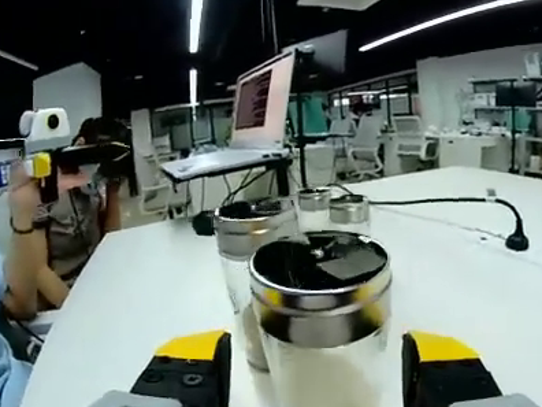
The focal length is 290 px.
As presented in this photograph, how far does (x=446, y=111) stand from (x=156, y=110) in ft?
18.506

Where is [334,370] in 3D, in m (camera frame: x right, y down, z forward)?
(0.021, 0.062, 0.092)

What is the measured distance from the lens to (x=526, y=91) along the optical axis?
2.275 m

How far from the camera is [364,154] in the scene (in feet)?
9.745

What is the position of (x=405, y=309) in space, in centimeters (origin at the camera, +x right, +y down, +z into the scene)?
(12.4, 10.1, 23.7)

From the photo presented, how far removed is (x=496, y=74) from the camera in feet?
11.658

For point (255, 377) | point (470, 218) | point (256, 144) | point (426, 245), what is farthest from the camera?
point (256, 144)

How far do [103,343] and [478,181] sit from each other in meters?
0.914

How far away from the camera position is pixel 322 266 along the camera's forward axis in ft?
0.323

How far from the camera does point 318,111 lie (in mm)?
1904

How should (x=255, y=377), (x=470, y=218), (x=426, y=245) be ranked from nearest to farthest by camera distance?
(x=255, y=377) → (x=426, y=245) → (x=470, y=218)

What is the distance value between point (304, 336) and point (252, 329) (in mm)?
106

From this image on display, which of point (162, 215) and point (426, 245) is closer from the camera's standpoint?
point (426, 245)

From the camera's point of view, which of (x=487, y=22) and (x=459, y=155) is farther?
(x=487, y=22)

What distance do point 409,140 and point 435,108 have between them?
7.294 ft

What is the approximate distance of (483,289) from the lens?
22.9cm

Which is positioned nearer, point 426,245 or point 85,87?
point 426,245

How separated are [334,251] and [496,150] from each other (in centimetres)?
407.6

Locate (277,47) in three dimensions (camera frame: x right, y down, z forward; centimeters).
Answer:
(0.3, -45.2, 75.3)

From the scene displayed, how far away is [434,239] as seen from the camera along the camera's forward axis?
1.215 feet

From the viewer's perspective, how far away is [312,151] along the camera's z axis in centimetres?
210.2

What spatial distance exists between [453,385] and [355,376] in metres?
0.044

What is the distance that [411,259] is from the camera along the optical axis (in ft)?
1.073
